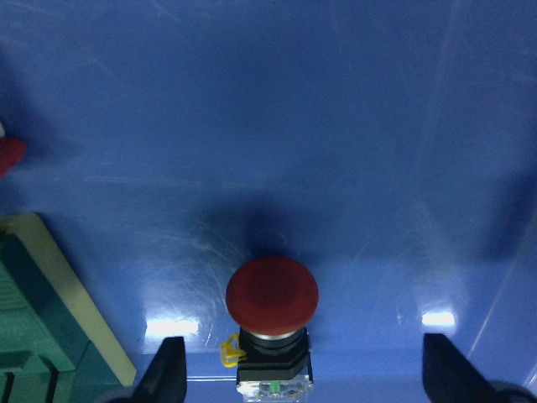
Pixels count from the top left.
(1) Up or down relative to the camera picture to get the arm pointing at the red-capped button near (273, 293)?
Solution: up
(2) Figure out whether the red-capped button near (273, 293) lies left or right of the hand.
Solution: left
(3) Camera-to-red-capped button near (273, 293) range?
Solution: 15.7 cm
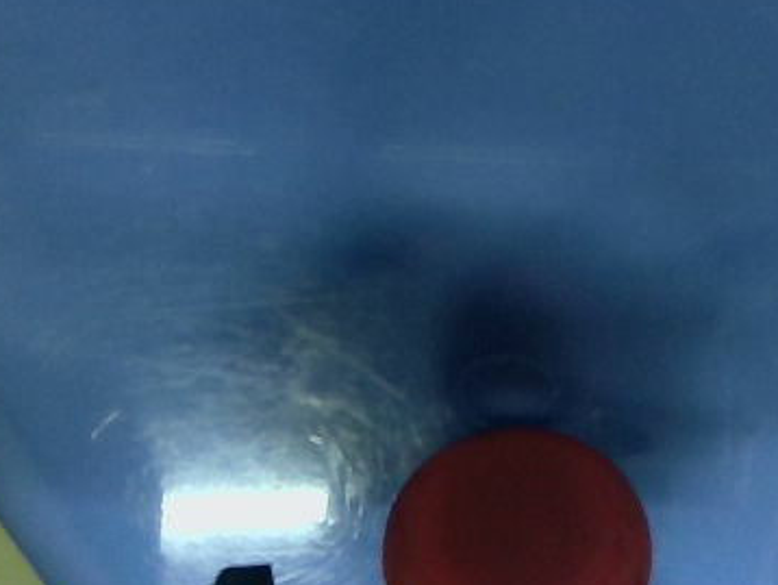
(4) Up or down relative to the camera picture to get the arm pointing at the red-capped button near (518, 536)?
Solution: up
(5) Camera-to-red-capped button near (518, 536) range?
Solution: 14.0 cm
